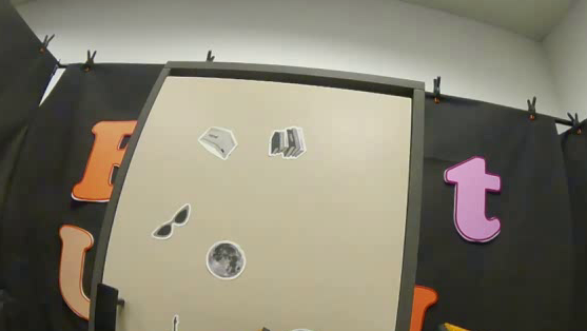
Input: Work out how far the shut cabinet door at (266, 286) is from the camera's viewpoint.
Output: 34.8 centimeters
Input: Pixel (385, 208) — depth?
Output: 38.1 centimeters
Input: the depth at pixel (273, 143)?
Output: 42.1 centimeters
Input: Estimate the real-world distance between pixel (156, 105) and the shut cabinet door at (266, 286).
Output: 31.3 centimeters
